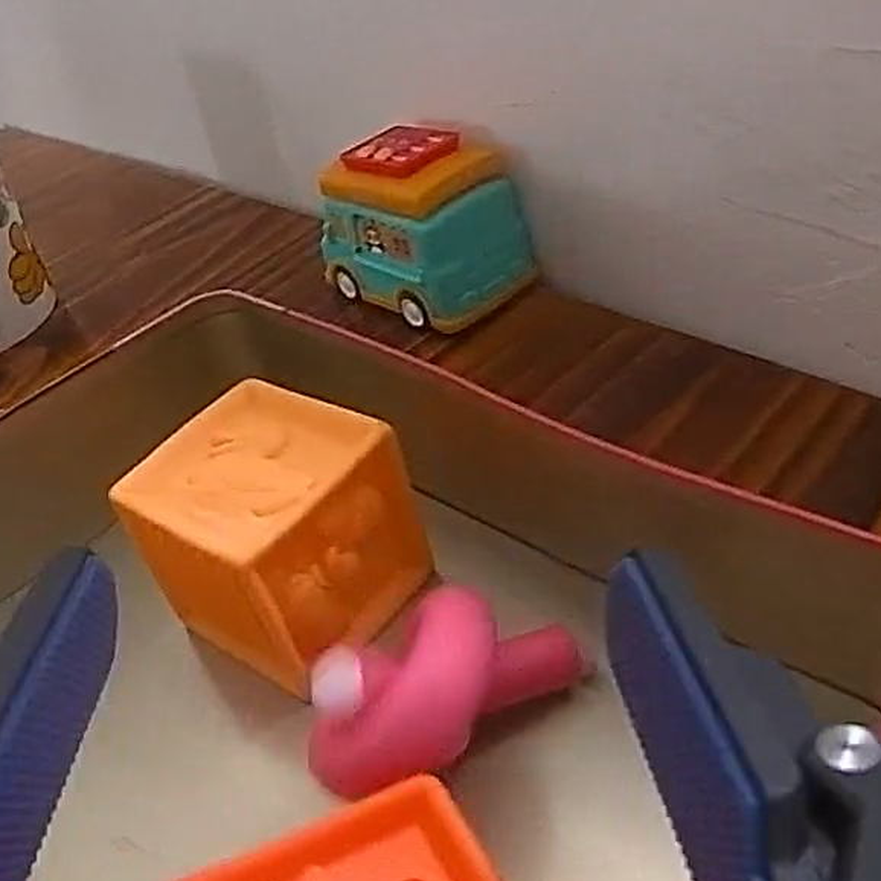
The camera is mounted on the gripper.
Q1. Give the pixel coordinates of any container. Not visible? Then just say "None".
A1. x=773, y=515

Q2. How wide is the teal toy bus where the fingers would close on it? No need to be exact. Say it as you would aloud. Not visible? Then just say "None".
A2. Eighty-four millimetres.

Q3. For this image, determine the depth of the pink knotted toy seen at x=426, y=689. No need to be exact. Say it as you would aloud. Not visible? Then just say "None".
A3. One hundred seventy-three millimetres.

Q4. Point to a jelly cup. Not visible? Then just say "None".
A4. None

